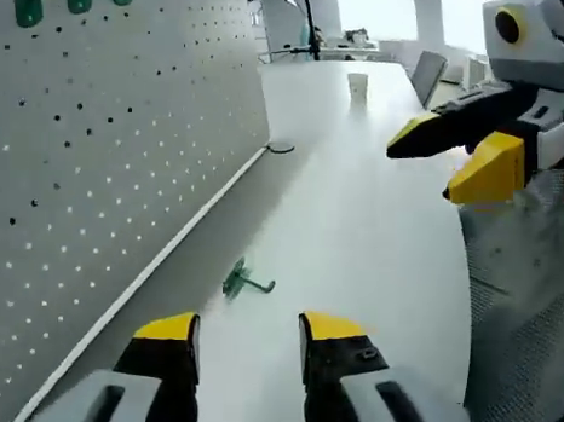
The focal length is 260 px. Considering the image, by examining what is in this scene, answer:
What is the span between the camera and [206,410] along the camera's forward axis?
0.153 metres

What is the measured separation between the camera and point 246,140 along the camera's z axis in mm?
429

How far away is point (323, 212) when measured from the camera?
1.104ft

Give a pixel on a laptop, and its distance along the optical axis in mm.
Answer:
(426, 77), 751 mm

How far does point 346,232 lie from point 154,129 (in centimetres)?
25.1

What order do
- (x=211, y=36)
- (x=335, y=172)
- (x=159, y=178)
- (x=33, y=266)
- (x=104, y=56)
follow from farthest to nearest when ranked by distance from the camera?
(x=335, y=172) → (x=211, y=36) → (x=159, y=178) → (x=104, y=56) → (x=33, y=266)

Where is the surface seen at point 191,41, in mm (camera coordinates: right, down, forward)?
(-107, -214, 257)

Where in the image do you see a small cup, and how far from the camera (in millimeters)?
(357, 85), 711 millimeters

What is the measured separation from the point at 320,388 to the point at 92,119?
247 millimetres

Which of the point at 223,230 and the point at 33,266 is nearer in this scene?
the point at 33,266

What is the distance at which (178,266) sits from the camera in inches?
10.99

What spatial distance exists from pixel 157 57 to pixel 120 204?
16.6 cm

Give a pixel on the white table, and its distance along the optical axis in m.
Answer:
(377, 202), 0.341 m

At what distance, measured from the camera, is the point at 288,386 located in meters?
0.170

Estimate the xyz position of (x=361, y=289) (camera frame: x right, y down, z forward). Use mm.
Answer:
(80, 78, 238)

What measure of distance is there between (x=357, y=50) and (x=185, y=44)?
3.461 meters

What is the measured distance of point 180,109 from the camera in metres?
0.272

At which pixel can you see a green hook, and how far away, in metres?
(242, 278), 0.253 metres

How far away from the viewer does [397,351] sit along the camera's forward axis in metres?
0.182

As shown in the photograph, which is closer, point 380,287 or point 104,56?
point 104,56

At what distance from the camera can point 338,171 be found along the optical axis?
1.357 ft

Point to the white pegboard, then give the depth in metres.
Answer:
(73, 166), 0.162 metres
